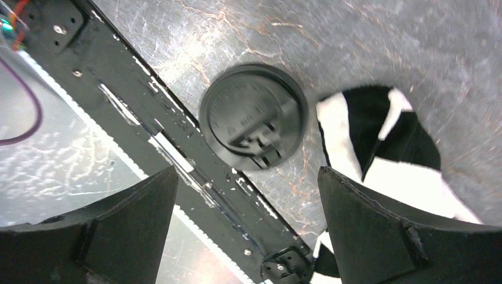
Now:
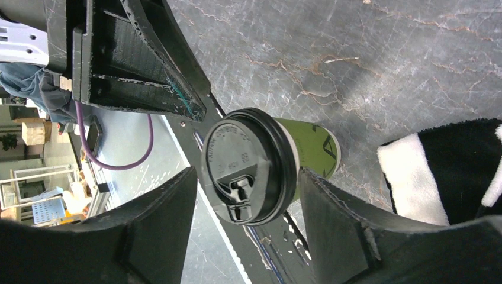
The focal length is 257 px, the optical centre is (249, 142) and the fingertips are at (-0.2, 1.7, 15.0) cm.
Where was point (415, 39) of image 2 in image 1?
[345, 20]
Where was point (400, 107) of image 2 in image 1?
[330, 72]
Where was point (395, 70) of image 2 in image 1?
[330, 42]
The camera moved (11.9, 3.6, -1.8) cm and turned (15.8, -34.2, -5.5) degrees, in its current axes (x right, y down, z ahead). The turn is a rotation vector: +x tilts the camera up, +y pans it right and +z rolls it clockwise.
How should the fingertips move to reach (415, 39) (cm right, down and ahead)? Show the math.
Same point in image 1: (345, 20)
Lens distortion: small
Corrected for the turn = (345, 20) rotated by (-15.8, 34.2, 5.5) degrees = (596, 79)
Disparity in x = 596 - 415 = 181 px
Pixels from centre = 596 - 249 = 347 px
Depth = (focal length * move right - pixels from centre * move ahead) / disparity = (257 * 11.9 - 347 * (-1.8)) / 181 = (3058.3 - (-624.6)) / 181 = 3682.9 / 181 = 20.3 cm
Right of the camera ~ 13.3 cm
Down from the camera ~ -8.3 cm
Offset = (right, down, depth) - fingertips = (13.3, -8.3, 20.3) - (-0.2, 1.7, 15.0) = (13.5, -10.0, 5.3) cm
Would closing now pinch that exact spot? no
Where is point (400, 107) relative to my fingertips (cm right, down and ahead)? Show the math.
Same point in image 1: (330, 72)
Lens distortion: small
Corrected for the turn = (330, 72) rotated by (-15.8, 34.2, 5.5) degrees = (571, 152)
Disparity in x = 571 - 400 = 171 px
Pixels from centre = 571 - 249 = 322 px
Depth = (focal length * move right - pixels from centre * move ahead) / disparity = (257 * 11.9 - 322 * (-1.8)) / 171 = (3058.3 - (-579.6)) / 171 = 3637.9 / 171 = 21.3 cm
Right of the camera = (x - centre x) * depth / focal length = (400 - 249) * 21.3 / 257 = 12.5 cm
Down from the camera = (y - centre y) * depth / focal length = (107 - 142) * 21.3 / 257 = -2.9 cm
Offset = (right, down, depth) - fingertips = (12.5, -2.9, 21.3) - (-0.2, 1.7, 15.0) = (12.7, -4.6, 6.3) cm
Would closing now pinch that exact spot? no
